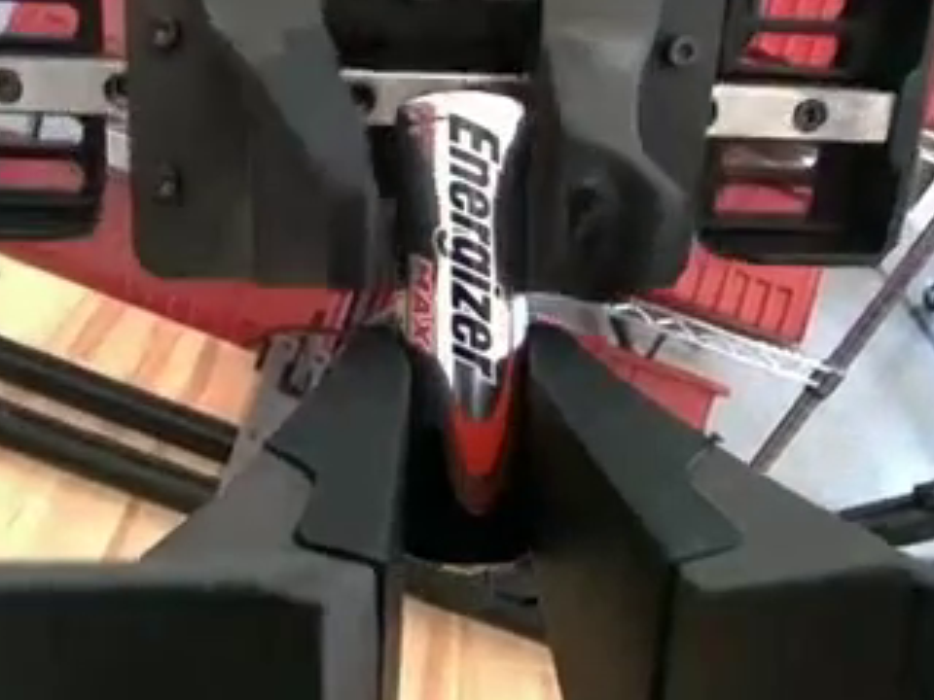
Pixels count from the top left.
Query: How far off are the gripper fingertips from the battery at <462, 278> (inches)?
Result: about 0.7 inches
